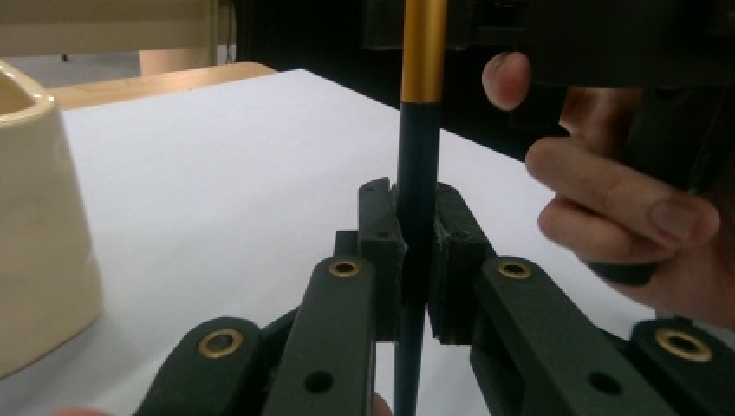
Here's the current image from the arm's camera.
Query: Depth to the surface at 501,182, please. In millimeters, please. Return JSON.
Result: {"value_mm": 406}
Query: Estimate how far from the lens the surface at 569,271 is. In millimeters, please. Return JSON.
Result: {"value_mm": 304}
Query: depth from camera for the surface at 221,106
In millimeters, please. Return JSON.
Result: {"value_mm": 412}
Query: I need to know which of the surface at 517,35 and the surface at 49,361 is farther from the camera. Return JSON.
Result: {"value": "surface at 49,361"}
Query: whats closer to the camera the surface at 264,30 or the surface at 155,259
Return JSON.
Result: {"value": "surface at 155,259"}
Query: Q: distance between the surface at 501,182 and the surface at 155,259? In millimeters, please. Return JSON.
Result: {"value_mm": 332}
